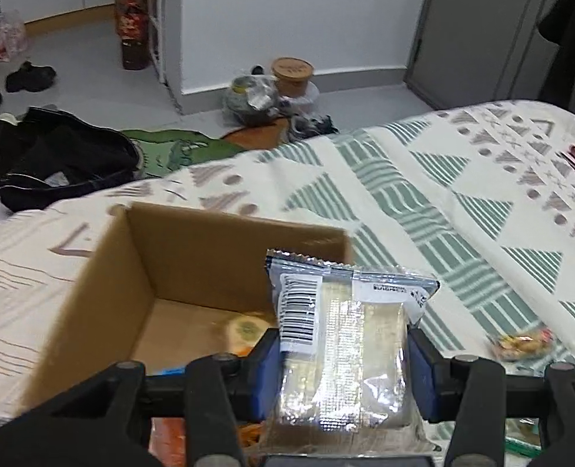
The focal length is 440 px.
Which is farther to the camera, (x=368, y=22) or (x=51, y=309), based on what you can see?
(x=368, y=22)

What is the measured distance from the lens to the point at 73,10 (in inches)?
74.64

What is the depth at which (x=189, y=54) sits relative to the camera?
1.23 metres

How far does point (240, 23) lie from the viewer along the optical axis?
3.994 ft

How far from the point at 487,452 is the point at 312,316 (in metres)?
0.08

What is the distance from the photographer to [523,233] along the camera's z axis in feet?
1.31

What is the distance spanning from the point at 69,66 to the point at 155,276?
167.6 centimetres

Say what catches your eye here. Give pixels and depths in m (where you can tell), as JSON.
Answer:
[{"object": "clear cracker packet", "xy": [344, 347]}, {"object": "patterned bedspread", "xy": [468, 206], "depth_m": 0.421}, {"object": "small wrapped sweet", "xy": [521, 344], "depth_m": 0.293}]

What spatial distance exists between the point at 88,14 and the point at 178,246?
7.434 ft

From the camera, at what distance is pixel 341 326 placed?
0.14 m

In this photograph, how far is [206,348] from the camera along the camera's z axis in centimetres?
29.4

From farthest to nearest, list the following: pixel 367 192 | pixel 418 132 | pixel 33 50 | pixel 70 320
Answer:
pixel 33 50 → pixel 418 132 → pixel 367 192 → pixel 70 320

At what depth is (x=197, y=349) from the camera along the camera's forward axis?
11.54 inches

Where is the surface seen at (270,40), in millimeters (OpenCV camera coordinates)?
(-68, -611, 1301)

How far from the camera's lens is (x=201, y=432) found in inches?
2.80

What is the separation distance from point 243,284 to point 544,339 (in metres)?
0.23

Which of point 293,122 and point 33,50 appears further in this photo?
point 33,50

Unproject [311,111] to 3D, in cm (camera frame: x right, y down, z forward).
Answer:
(7.1, -38.8, 135.8)
